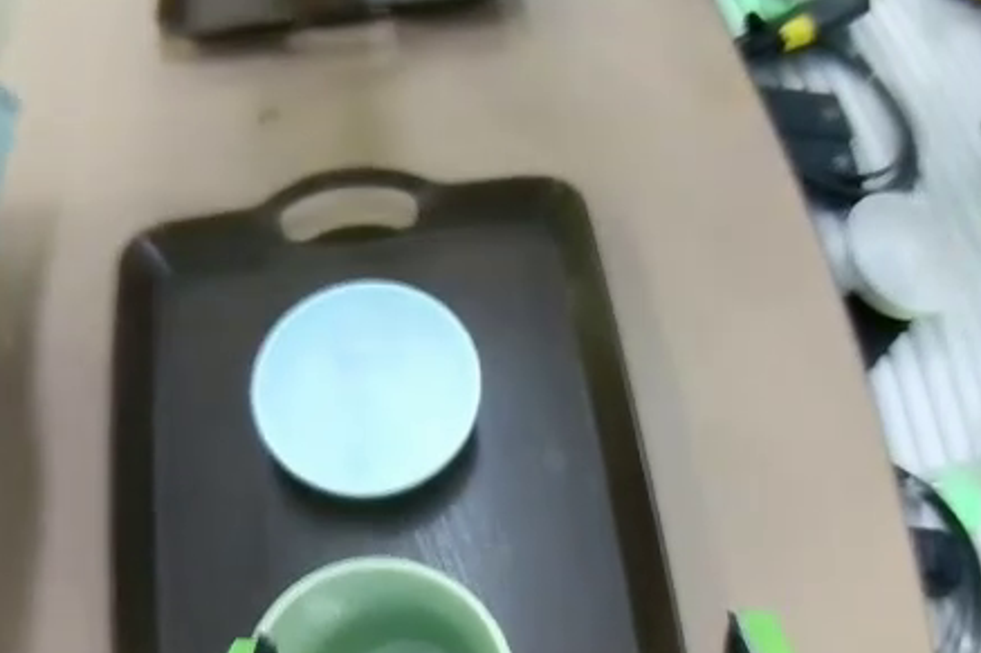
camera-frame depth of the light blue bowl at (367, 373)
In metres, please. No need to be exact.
The depth is 0.40 m.

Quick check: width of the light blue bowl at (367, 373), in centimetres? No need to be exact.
Just about 11 cm.

